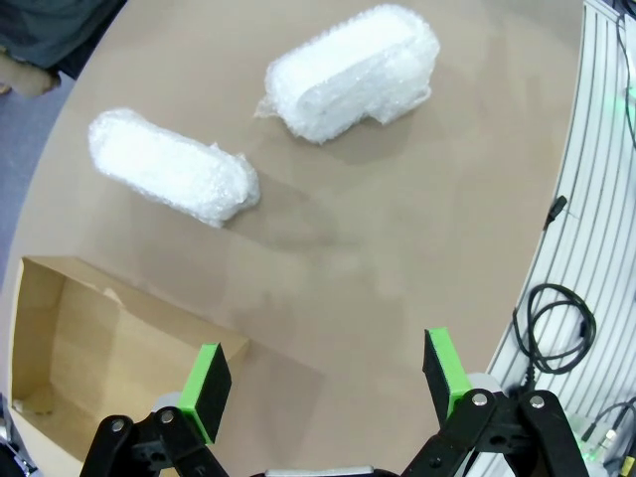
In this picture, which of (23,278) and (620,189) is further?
(620,189)

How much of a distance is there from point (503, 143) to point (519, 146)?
2.0 centimetres

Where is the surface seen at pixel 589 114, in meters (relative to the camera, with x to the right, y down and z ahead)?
(0.463, -0.223, 0.472)

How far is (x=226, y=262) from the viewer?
353 millimetres

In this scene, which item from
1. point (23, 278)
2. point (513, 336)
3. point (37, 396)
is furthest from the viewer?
point (513, 336)

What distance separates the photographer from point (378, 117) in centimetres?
31.9

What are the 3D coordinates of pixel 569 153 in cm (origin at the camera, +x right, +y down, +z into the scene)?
(39.8, -14.5, 47.1)

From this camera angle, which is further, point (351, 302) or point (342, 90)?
point (351, 302)

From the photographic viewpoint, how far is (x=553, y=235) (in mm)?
469

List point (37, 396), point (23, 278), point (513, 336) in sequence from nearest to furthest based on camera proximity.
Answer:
point (23, 278) → point (37, 396) → point (513, 336)

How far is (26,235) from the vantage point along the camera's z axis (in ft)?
1.20

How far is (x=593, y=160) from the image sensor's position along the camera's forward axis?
1.542 feet

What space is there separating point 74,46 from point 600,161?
0.95 metres

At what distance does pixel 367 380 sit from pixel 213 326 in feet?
0.54

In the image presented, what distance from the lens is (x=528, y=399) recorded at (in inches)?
3.43

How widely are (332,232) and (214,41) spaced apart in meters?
0.26

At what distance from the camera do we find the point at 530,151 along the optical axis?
0.34 m

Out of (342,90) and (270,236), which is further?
(270,236)

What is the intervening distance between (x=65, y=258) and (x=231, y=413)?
0.25 meters

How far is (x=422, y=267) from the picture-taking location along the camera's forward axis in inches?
13.59

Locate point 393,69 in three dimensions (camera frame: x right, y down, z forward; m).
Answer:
(0.060, -0.146, 0.274)

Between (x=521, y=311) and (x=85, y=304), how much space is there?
1.881ft

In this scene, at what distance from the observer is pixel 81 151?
36.3 cm
